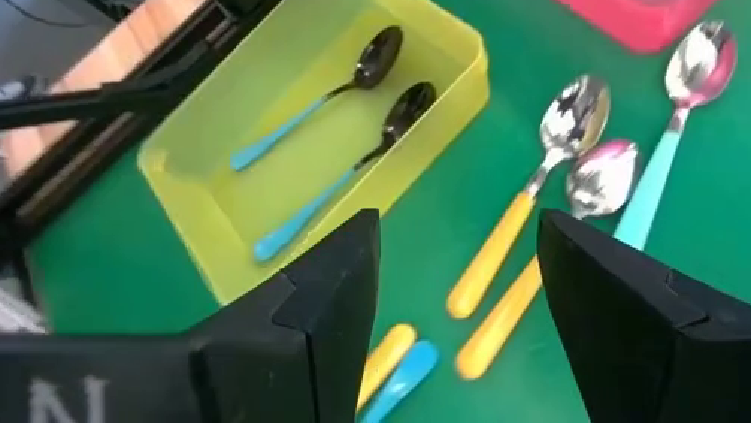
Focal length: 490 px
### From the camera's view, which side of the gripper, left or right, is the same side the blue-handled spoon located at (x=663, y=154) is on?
right

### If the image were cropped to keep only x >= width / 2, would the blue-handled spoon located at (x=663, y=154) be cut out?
no

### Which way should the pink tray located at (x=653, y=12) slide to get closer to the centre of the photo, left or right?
left

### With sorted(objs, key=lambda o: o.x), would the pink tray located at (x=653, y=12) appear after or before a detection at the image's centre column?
after

